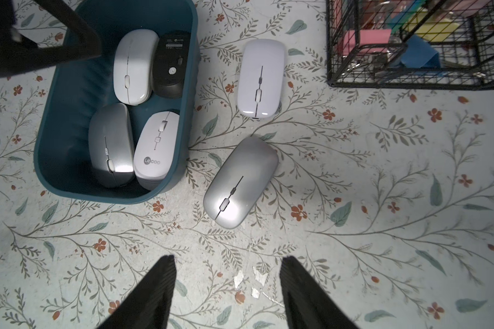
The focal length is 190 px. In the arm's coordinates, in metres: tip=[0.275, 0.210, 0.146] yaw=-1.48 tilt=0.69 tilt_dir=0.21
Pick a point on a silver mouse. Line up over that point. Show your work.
Silver mouse: pixel (240, 181)
Spot straight below the gripper: (241, 230)
Gap right in the picture ≈ -0.001 m
Gap up in the picture ≈ 0.055 m
Picture right, in the arm's axes = (cos(yaw), sin(yaw)) = (cos(-1.48), sin(-1.48)) = (0.091, -0.996)
Picture up, in the arm's axes = (-sin(yaw), cos(yaw)) = (0.996, 0.091)
Move = gap right × picture right + gap up × picture up = -0.001 × (0.091, -0.996) + 0.055 × (0.996, 0.091) = (0.055, 0.006) m
Target = tip + move = (0.275, 0.210) + (0.055, 0.006) = (0.330, 0.216) m
Length of the move = √(0.055² + 0.006²) = 0.055 m
Lined up already (within 0.02 m)? 0.055 ≥ 0.02, so no
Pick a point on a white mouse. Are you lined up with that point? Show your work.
White mouse: pixel (260, 77)
Spot straight below the gripper: (241, 230)
Gap right in the picture ≈ 0.025 m
Gap up in the picture ≈ 0.179 m
Picture right, in the arm's axes = (cos(yaw), sin(yaw)) = (cos(-1.48), sin(-1.48)) = (0.091, -0.996)
Picture up, in the arm's axes = (-sin(yaw), cos(yaw)) = (0.996, 0.091)
Move = gap right × picture right + gap up × picture up = 0.025 × (0.091, -0.996) + 0.179 × (0.996, 0.091) = (0.181, -0.009) m
Target = tip + move = (0.275, 0.210) + (0.181, -0.009) = (0.456, 0.201) m
Length of the move = √(0.181² + (-0.009)²) = 0.181 m
Lined up (within 0.02 m)? 0.181 ≥ 0.02, so no
